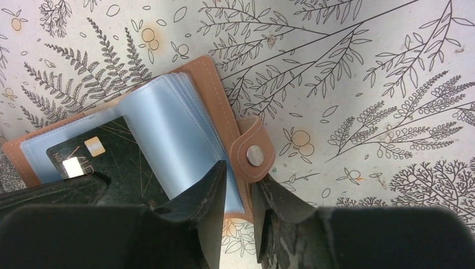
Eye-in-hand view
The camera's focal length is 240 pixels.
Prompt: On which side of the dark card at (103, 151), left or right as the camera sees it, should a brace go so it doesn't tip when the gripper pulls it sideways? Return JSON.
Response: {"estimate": "right"}

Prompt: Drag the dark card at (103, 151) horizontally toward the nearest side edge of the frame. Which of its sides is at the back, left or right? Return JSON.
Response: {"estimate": "right"}

